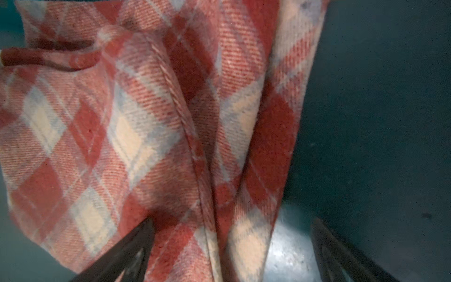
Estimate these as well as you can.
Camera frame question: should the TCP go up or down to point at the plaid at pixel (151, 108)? up
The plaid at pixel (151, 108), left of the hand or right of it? left
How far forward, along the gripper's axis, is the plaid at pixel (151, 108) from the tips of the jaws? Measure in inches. 0.8
